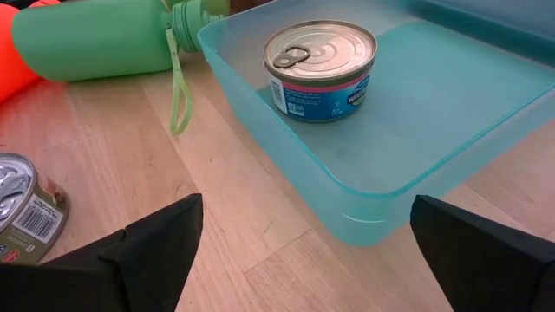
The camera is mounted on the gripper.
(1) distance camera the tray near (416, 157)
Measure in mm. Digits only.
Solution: 191
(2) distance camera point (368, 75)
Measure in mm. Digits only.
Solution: 207
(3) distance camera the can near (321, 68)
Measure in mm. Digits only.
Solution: 198
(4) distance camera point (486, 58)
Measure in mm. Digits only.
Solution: 251
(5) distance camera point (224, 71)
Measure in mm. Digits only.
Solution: 187
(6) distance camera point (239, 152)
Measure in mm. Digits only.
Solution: 214
